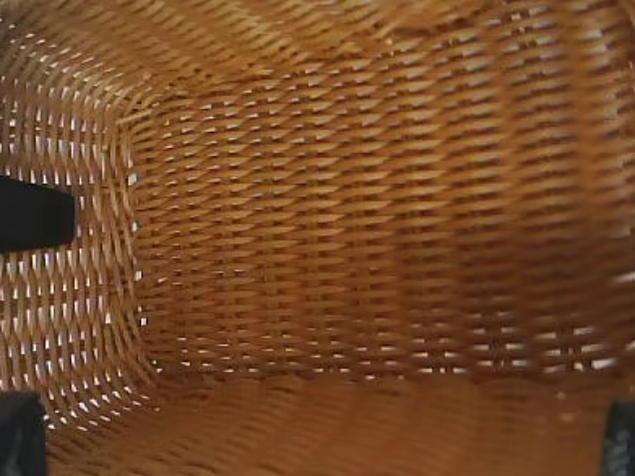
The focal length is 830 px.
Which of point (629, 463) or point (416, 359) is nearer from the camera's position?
point (629, 463)

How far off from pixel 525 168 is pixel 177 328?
182mm

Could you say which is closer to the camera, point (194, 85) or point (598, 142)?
point (598, 142)

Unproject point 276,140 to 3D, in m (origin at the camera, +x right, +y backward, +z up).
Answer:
(-0.018, -0.349, 0.041)

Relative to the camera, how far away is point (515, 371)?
0.285 metres

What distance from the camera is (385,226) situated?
31.7 centimetres

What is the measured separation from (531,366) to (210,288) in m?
0.155

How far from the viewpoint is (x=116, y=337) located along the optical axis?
373mm

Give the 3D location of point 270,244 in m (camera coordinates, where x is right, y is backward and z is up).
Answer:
(-0.021, -0.353, -0.003)

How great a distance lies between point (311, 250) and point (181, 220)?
74mm

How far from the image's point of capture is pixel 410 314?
31.1cm

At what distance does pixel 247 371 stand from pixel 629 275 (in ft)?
0.550

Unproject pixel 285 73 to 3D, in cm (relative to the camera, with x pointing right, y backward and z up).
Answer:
(-1.4, -34.7, 6.9)

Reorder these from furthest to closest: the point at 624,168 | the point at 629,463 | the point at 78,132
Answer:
the point at 78,132 > the point at 624,168 > the point at 629,463

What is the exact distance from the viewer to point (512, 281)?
28.6 centimetres

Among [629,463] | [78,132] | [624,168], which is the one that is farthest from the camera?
[78,132]

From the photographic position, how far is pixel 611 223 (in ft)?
0.873

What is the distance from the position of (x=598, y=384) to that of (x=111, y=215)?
0.226m

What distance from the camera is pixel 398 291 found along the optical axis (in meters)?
0.314

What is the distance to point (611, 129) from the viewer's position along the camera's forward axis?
26.5cm

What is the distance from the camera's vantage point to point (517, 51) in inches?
11.15

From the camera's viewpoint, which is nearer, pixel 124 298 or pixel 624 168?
pixel 624 168

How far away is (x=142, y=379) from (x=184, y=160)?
10.4 centimetres
